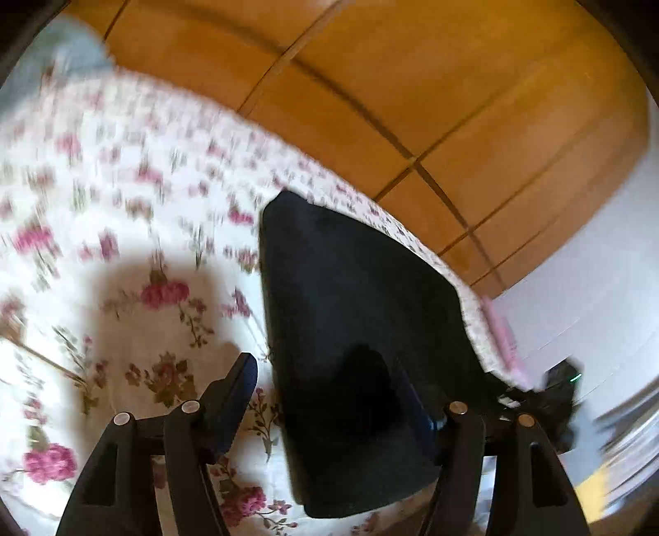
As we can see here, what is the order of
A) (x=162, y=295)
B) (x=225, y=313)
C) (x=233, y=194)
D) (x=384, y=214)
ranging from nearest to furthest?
(x=162, y=295) → (x=225, y=313) → (x=233, y=194) → (x=384, y=214)

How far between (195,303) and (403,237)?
0.54m

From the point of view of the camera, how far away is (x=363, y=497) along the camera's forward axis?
120mm

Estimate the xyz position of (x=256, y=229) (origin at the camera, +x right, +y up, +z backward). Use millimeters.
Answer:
(-67, 52, -230)

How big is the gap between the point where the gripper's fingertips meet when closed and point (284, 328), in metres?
0.05

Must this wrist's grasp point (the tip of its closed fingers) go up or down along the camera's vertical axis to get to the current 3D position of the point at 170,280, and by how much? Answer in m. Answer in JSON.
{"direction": "up", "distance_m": 0.037}

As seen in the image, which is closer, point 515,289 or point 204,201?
point 204,201

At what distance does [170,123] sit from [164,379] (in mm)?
295

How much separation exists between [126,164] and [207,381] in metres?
0.19

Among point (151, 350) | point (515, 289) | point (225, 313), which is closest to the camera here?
point (151, 350)

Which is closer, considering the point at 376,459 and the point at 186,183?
the point at 376,459

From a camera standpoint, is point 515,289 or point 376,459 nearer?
point 376,459

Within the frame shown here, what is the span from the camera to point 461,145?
0.52m

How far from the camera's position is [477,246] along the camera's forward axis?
85.3 centimetres

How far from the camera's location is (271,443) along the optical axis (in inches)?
4.94

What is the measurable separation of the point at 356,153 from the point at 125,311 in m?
0.55

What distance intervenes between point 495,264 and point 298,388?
3.832ft

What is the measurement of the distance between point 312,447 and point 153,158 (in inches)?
10.75

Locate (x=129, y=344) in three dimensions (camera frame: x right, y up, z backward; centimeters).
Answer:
(-10.2, -3.1, -9.9)

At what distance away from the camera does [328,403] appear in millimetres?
151

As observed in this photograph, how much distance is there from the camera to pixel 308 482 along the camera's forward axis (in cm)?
11.8

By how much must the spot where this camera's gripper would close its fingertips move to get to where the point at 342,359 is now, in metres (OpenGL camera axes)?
(0.012, -0.019, -0.045)

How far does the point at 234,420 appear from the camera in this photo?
7.9 cm

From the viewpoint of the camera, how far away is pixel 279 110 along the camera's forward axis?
0.41 meters

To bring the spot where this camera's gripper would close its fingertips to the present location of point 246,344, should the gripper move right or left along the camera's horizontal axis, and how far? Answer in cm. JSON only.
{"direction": "left", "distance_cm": 5.2}

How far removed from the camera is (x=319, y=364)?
0.537ft

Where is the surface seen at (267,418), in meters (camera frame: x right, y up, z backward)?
(-0.036, -0.081, -0.135)
